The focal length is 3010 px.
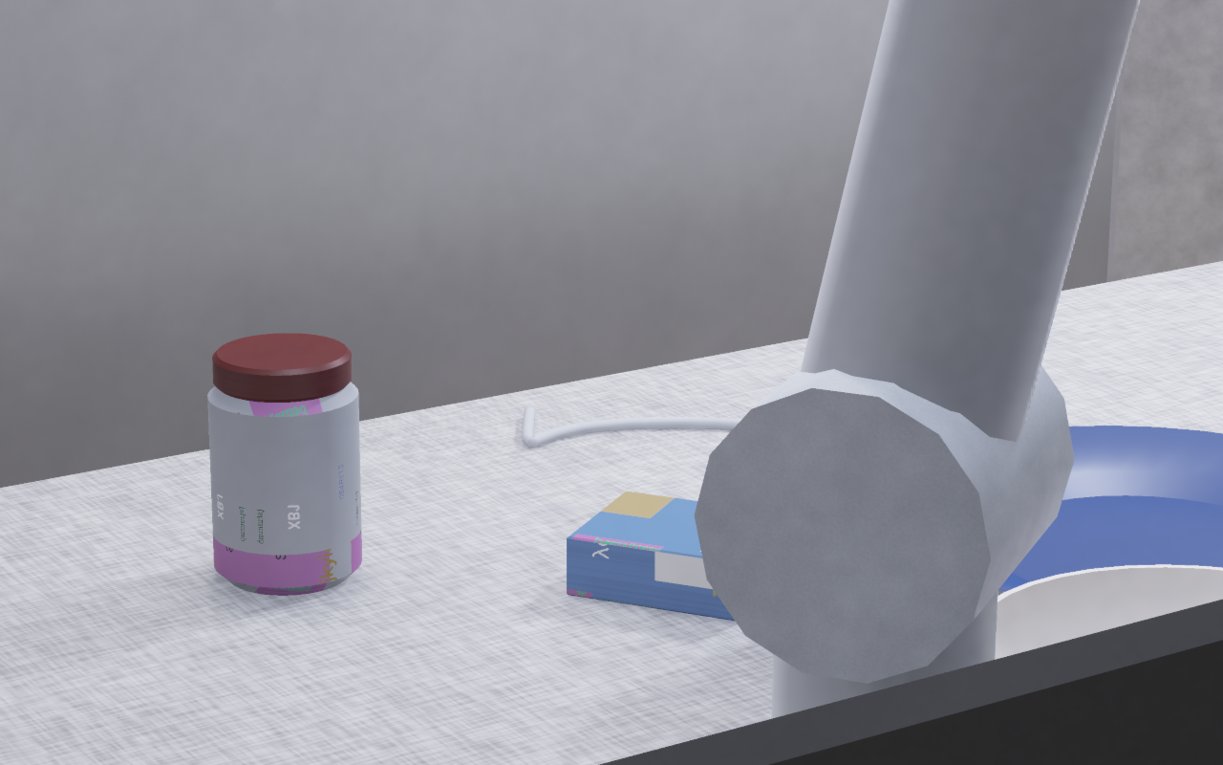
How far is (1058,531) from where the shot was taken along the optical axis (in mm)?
1417

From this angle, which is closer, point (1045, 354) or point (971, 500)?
point (971, 500)

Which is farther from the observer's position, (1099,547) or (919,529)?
(1099,547)

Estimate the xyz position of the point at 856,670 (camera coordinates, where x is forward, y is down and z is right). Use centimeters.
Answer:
(97.4, 9.3, 7.9)

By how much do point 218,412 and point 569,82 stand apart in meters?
0.561

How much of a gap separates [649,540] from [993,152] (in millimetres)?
441

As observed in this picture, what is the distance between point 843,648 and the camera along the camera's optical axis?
97.4 cm

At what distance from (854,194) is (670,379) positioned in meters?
0.704

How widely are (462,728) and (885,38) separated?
1.259ft

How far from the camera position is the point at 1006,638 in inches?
47.46

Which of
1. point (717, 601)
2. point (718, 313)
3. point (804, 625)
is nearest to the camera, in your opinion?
point (804, 625)

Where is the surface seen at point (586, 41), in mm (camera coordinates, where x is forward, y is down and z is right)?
(1831, -207, -15)

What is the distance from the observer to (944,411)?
95.7cm

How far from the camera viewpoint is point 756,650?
1.285 m

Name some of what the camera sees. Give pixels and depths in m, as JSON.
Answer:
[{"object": "jar", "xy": [285, 464], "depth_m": 1.320}]

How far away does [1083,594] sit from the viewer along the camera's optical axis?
1235 mm

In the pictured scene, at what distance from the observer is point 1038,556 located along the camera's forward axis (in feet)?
4.544

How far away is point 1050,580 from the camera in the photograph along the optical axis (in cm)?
122.6
